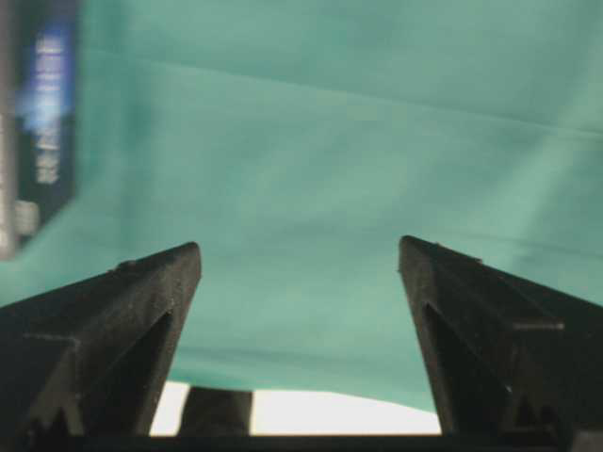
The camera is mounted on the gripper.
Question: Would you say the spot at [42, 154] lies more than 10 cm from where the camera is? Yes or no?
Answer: Yes.

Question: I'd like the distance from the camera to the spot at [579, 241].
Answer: 38.6 cm.

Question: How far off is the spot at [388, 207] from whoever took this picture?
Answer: 39.0 cm.

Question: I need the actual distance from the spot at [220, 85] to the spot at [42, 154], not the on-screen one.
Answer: 10.9 cm.

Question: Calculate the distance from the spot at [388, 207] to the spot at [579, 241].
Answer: 12.2 cm.

